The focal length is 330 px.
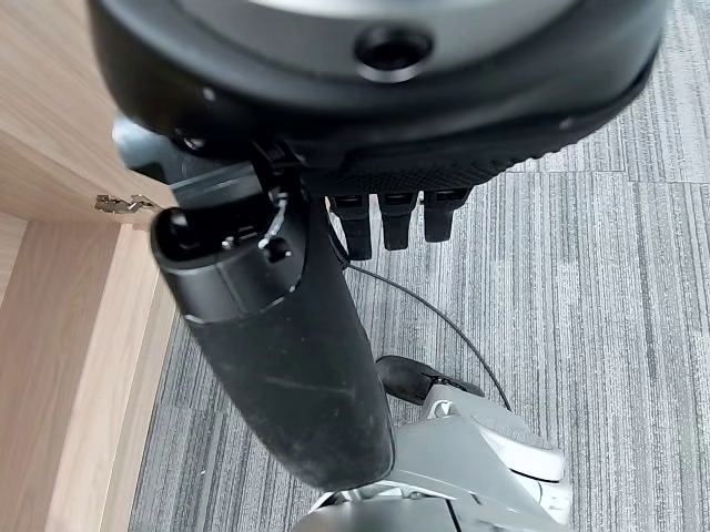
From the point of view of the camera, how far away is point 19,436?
56.1cm

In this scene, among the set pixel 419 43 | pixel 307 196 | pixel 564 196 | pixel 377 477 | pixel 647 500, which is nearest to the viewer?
pixel 419 43

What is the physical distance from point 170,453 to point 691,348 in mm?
884

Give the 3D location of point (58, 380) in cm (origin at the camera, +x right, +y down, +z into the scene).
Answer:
(-50.9, 18.2, 57.9)

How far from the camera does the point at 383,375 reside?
55.4cm

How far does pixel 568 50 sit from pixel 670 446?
27.45 inches

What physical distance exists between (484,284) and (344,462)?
0.54m

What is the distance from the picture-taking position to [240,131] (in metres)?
0.06

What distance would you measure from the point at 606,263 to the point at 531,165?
218mm

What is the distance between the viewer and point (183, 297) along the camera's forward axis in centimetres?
7.4

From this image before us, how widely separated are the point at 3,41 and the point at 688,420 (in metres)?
0.93

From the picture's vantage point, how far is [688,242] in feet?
1.85

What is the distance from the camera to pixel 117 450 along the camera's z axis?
54.0 cm

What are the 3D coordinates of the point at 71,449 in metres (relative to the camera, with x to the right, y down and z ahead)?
(-0.459, 0.284, 0.545)

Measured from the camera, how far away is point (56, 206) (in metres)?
0.53

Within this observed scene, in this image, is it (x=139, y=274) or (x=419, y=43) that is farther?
(x=139, y=274)

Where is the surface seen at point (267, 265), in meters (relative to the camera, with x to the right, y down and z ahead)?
(-0.018, -0.002, 0.070)

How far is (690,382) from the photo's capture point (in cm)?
51.5

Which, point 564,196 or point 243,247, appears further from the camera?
point 564,196

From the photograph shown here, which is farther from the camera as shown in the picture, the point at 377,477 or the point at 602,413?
the point at 602,413

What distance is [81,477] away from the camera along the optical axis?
532 mm

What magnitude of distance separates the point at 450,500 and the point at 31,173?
1.930ft

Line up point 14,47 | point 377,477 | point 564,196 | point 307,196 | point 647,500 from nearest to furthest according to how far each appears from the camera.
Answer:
1. point 307,196
2. point 377,477
3. point 14,47
4. point 647,500
5. point 564,196
